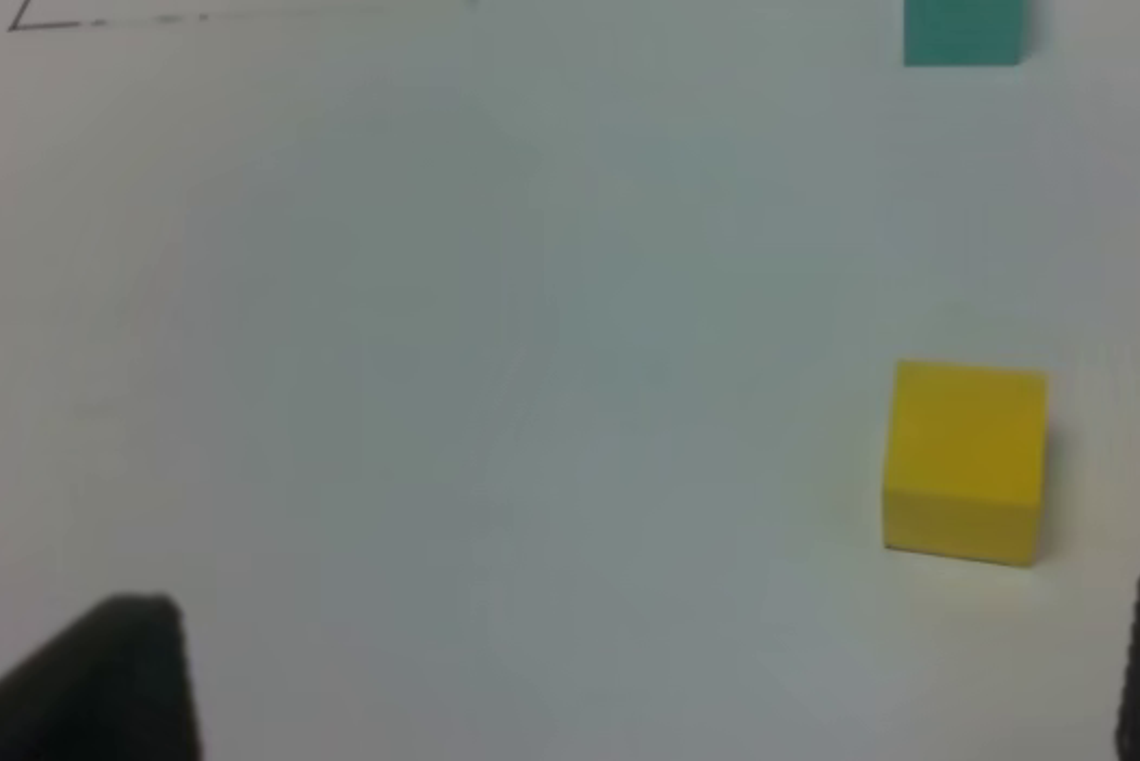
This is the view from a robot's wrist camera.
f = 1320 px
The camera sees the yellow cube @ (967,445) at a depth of 35.5 centimeters.
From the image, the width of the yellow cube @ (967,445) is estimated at 4.0 centimeters.
